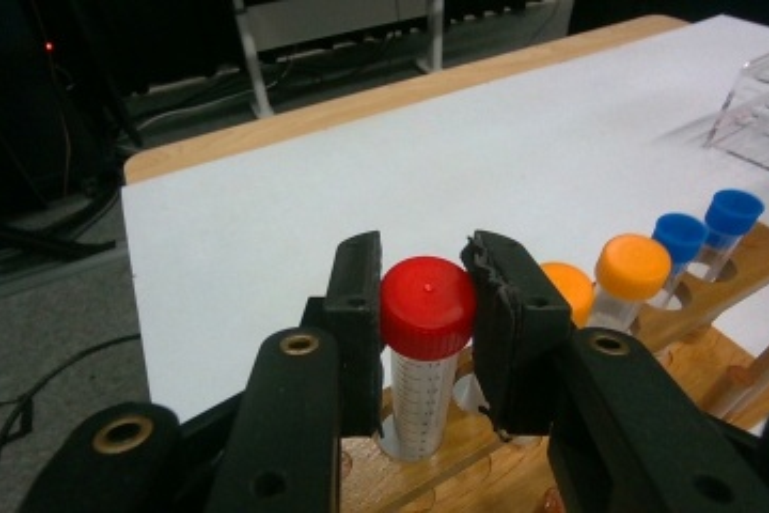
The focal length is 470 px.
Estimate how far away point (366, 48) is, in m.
2.22
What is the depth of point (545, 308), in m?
0.07
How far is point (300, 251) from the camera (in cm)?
34.4
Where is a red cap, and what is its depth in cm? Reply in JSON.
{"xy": [428, 308], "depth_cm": 9.0}
